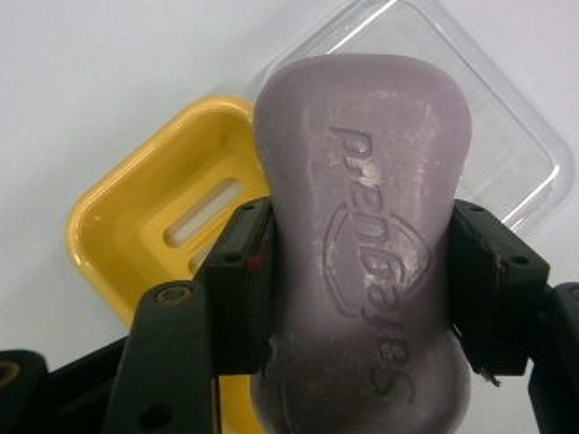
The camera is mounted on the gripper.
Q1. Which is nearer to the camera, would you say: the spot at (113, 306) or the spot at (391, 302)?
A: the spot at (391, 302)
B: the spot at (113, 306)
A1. A: the spot at (391, 302)

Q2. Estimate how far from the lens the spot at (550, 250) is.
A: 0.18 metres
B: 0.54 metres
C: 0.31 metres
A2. A: 0.18 metres

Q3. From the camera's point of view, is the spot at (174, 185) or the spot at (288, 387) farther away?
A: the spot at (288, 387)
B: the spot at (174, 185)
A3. B: the spot at (174, 185)

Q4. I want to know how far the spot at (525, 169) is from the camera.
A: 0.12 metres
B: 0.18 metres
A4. B: 0.18 metres

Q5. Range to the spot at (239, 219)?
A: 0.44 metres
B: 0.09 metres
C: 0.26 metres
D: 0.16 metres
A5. B: 0.09 metres

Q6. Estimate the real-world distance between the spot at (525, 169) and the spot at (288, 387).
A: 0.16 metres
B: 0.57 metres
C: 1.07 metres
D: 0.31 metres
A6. A: 0.16 metres

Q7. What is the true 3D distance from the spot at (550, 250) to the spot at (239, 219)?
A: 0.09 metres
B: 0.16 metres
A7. B: 0.16 metres

